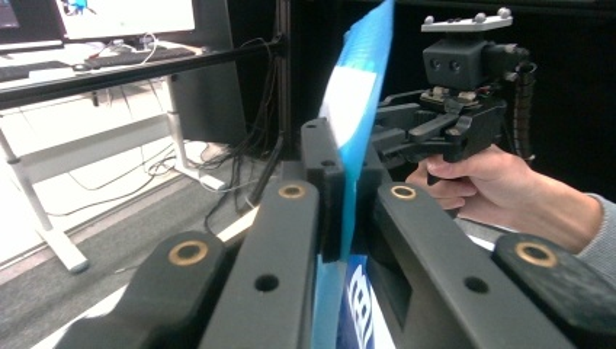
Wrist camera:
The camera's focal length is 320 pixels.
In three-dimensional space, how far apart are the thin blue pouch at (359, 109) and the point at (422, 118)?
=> That's roughly 7.4 inches.
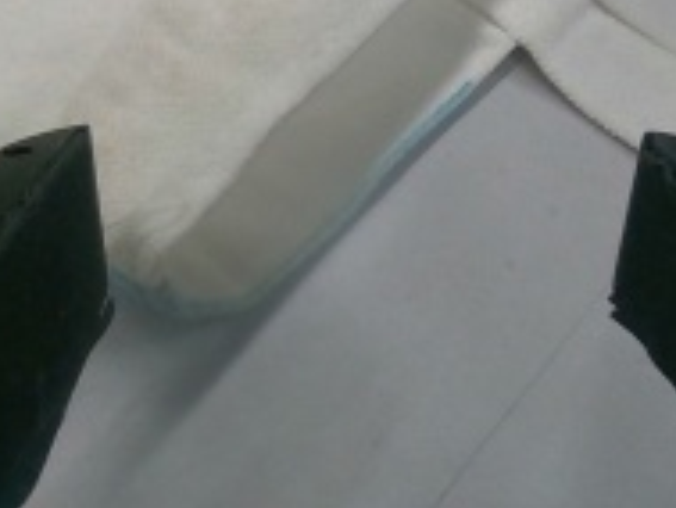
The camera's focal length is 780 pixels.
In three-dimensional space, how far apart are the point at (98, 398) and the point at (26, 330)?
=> That's roughly 1.9 inches.
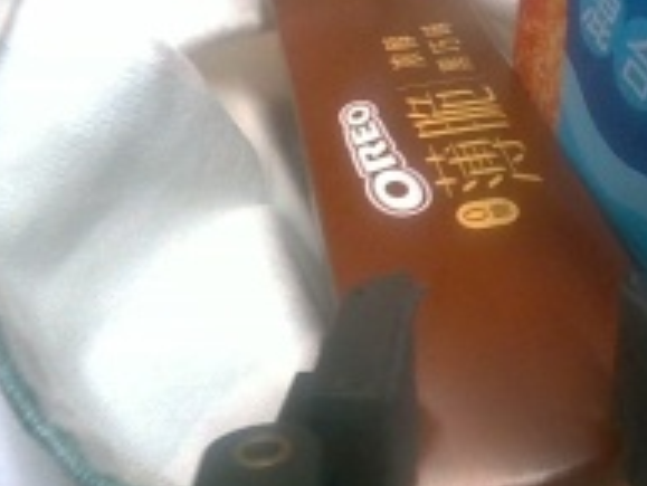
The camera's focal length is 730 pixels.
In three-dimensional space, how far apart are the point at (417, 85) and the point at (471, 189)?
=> That's roughly 1.5 inches.
